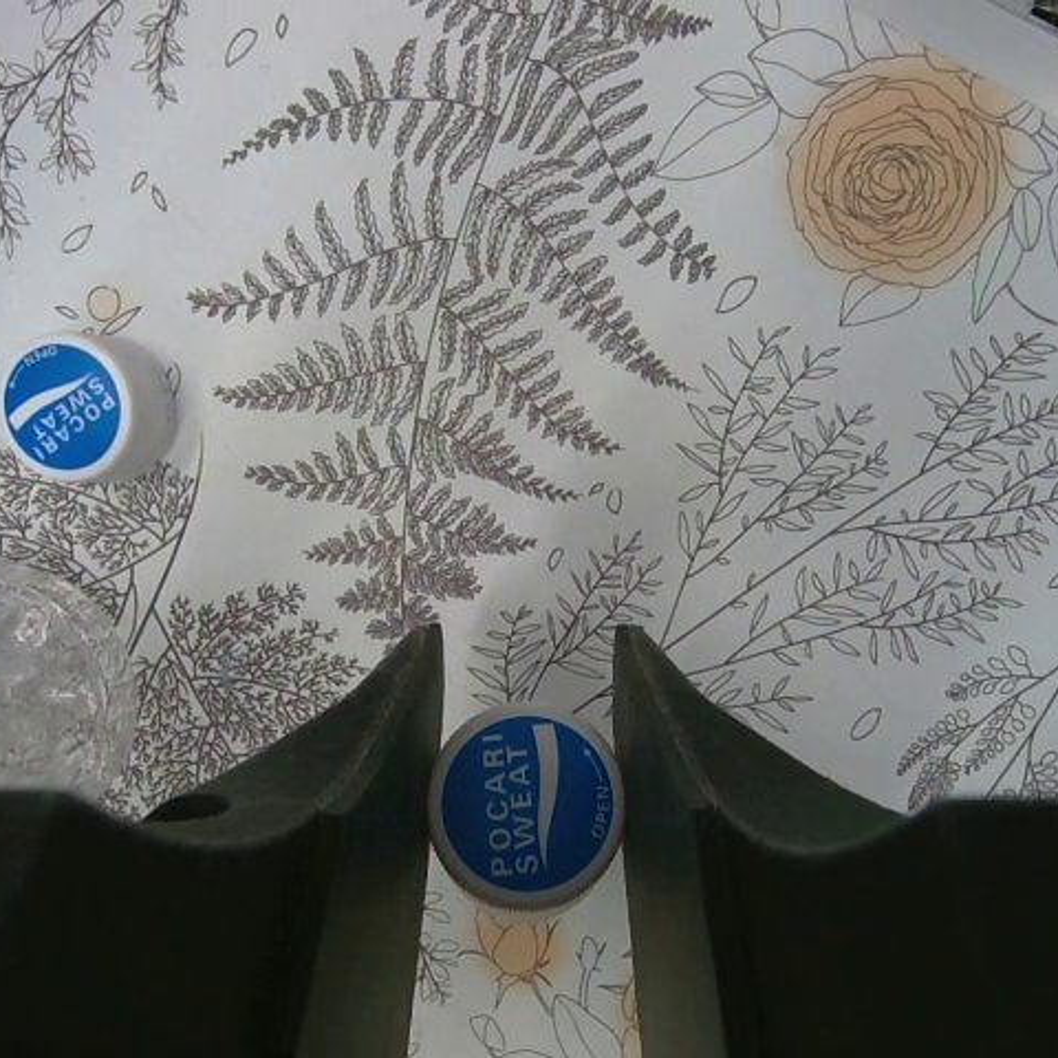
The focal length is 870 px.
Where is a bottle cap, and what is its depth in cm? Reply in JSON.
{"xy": [530, 812], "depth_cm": 11.7}
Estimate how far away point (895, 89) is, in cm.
15.9
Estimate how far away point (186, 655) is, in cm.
18.7
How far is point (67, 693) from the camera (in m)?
0.190
